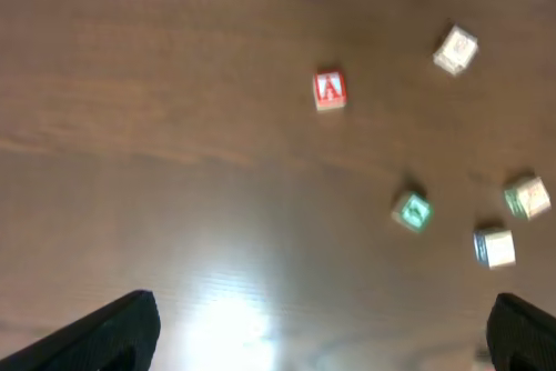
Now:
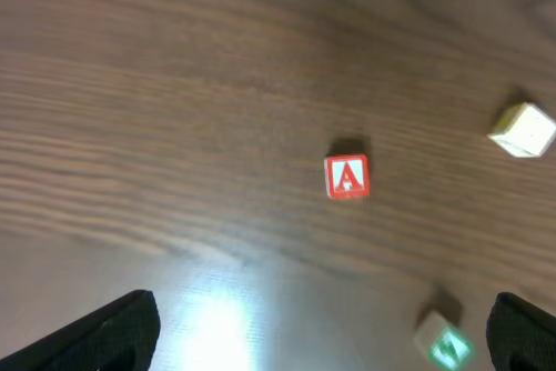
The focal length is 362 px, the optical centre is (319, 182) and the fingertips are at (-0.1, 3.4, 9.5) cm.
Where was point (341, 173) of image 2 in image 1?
[325, 85]
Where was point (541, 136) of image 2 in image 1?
[466, 50]
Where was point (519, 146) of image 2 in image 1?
[454, 61]
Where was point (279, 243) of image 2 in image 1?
[284, 146]
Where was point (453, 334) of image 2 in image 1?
[418, 200]
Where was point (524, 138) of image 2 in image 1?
[455, 54]
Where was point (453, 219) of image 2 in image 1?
[411, 121]
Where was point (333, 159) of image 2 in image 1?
[318, 74]
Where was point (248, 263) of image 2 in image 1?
[263, 164]
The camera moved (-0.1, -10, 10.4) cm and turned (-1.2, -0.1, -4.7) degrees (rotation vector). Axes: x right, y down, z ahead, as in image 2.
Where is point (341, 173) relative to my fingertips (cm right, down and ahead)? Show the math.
In image 1: (325, 85)
Lens distortion: small
Without the rotation = (325, 85) rotated by (1.2, 0.1, 4.7) degrees = (334, 78)
Disparity in y = 78 − 173 = -95 px
Pixels from centre = 78 − 182 = -104 px
Depth = (focal length × move down − pixels from centre × move ahead) / disparity = (362 × (-10) − (-104) × 10.4) / (-95) = (-3620 − (-1081.6)) / (-95) = -2538.4 / (-95) = 26.7 cm
Right of the camera = (x − centre x) × depth / focal length = (341 − 319) × 26.7 / 362 = 1.6 cm
Down from the camera = (y − centre y) × depth / focal length = (173 − 182) × 26.7 / 362 = -0.7 cm
Offset = (right, down, depth) − fingertips = (1.6, -0.7, 26.7) − (-0.1, 3.4, 9.5) = (1.7, -4.1, 17.2) cm
Is that point where the fingertips would close? no
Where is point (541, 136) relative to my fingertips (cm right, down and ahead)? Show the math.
In image 1: (466, 50)
Lens distortion: small
Without the rotation = (466, 50) rotated by (1.2, 0.1, 4.7) degrees = (479, 54)
Disparity in y = 54 − 136 = -82 px
Pixels from centre = 54 − 182 = -128 px
Depth = (focal length × move down − pixels from centre × move ahead) / disparity = (362 × (-10) − (-128) × 10.4) / (-82) = (-3620 − (-1331.2)) / (-82) = -2288.8 / (-82) = 27.9 cm
Right of the camera = (x − centre x) × depth / focal length = (541 − 319) × 27.9 / 362 = 17.1 cm
Down from the camera = (y − centre y) × depth / focal length = (136 − 182) × 27.9 / 362 = -3.5 cm
Offset = (right, down, depth) − fingertips = (17.1, -3.5, 27.9) − (-0.1, 3.4, 9.5) = (17.2, -6.9, 18.4) cm
Is that point where the fingertips would close? no
